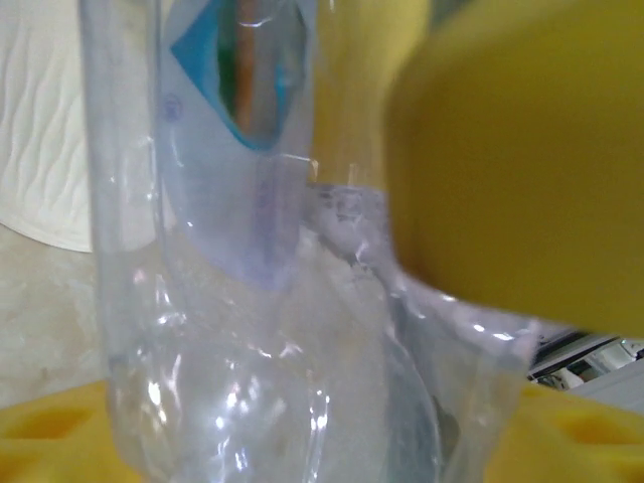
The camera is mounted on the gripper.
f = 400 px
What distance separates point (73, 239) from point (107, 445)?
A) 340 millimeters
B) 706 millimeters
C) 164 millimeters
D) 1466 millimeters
A
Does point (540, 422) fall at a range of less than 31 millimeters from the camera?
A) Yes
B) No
B
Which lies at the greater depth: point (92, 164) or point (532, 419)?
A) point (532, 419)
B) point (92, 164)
B
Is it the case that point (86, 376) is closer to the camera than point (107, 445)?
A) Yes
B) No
B
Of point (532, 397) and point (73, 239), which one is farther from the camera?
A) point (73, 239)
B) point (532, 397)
A
